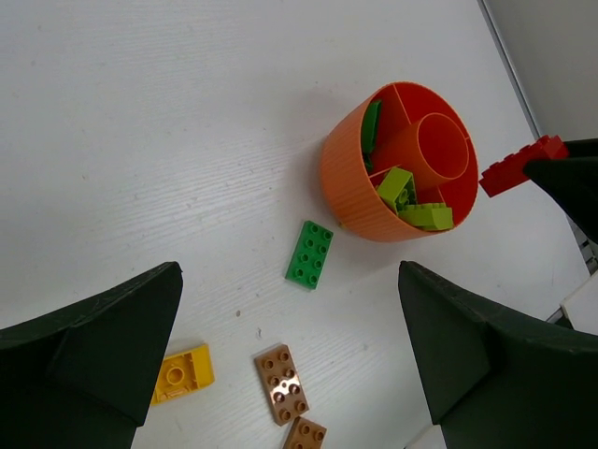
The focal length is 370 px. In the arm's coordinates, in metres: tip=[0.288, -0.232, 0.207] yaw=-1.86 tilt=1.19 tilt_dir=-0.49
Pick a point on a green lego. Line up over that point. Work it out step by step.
Green lego: pixel (306, 266)
Spot straight below the gripper: (199, 298)
Offset right in the picture: about 0.100 m
Offset up in the picture: about 0.034 m
Picture right, in the arm's axes = (cos(yaw), sin(yaw)) = (cos(-1.86), sin(-1.86)) = (-0.285, -0.958)
Picture up, in the arm's axes = (-sin(yaw), cos(yaw)) = (0.958, -0.285)
Move = offset right * picture right + offset up * picture up = 0.100 * (-0.285, -0.958) + 0.034 * (0.958, -0.285) = (0.004, -0.105) m
Goal = tip + move = (0.288, -0.232) + (0.004, -0.105) = (0.292, -0.337) m
Length of the move = sqrt(0.004^2 + (-0.105)^2) = 0.105 m
Lined up to begin with (within 0.02 m)? 0.105 >= 0.02, so no
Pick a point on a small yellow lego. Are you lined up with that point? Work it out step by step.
Small yellow lego: pixel (185, 371)
Spot straight below the gripper: (199, 298)
Offset right in the picture: about -0.011 m
Offset up in the picture: about -0.058 m
Picture right, in the arm's axes = (cos(yaw), sin(yaw)) = (cos(-1.86), sin(-1.86)) = (-0.285, -0.958)
Picture up, in the arm's axes = (-sin(yaw), cos(yaw)) = (0.958, -0.285)
Move = offset right * picture right + offset up * picture up = -0.011 * (-0.285, -0.958) + (-0.058) * (0.958, -0.285) = (-0.052, 0.027) m
Goal = tip + move = (0.288, -0.232) + (-0.052, 0.027) = (0.236, -0.205) m
Length of the move = sqrt((-0.052)^2 + 0.027^2) = 0.059 m
Lined up (within 0.02 m)? 0.059 >= 0.02, so no
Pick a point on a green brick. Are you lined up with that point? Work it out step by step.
Green brick: pixel (395, 191)
Spot straight below the gripper: (199, 298)
Offset right in the picture: about 0.136 m
Offset up in the picture: about 0.085 m
Picture right, in the arm's axes = (cos(yaw), sin(yaw)) = (cos(-1.86), sin(-1.86)) = (-0.285, -0.958)
Picture up, in the arm's axes = (-sin(yaw), cos(yaw)) = (0.958, -0.285)
Move = offset right * picture right + offset up * picture up = 0.136 * (-0.285, -0.958) + 0.085 * (0.958, -0.285) = (0.043, -0.155) m
Goal = tip + move = (0.288, -0.232) + (0.043, -0.155) = (0.331, -0.387) m
Length of the move = sqrt(0.043^2 + (-0.155)^2) = 0.161 m
Lined up (within 0.02 m)? 0.161 >= 0.02, so no
